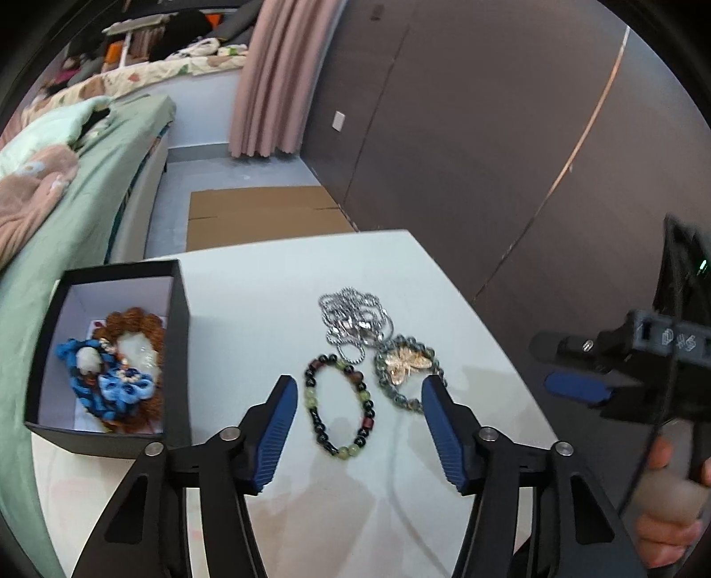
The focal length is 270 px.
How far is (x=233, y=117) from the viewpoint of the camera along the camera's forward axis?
105.8cm

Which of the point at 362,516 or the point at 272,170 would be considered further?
the point at 272,170

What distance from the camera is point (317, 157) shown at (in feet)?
4.312

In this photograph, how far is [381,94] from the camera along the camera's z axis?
790 millimetres

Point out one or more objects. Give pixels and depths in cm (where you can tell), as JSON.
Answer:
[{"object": "grey-bead bracelet", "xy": [402, 371]}, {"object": "green-black-and-red bead bracelet", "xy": [340, 407]}, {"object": "silver chain", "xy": [356, 318]}, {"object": "black box", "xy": [180, 320], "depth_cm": 15.4}]

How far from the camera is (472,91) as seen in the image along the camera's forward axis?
1.658ft

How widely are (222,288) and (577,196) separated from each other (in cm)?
62.1

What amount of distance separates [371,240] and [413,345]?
0.148 metres

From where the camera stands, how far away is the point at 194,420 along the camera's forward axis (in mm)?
144

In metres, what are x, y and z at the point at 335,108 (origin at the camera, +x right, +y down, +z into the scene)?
(-0.109, -0.979, 1.067)

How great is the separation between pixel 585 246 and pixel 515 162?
0.814 ft

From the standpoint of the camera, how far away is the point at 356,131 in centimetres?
97.7

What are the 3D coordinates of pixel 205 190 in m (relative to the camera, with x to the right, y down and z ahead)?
(-0.712, -0.556, 1.047)

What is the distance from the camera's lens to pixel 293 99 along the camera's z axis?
113.2 cm

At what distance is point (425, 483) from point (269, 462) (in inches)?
5.38

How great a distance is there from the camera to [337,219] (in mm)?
1142

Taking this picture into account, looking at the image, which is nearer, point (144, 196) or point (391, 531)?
point (391, 531)
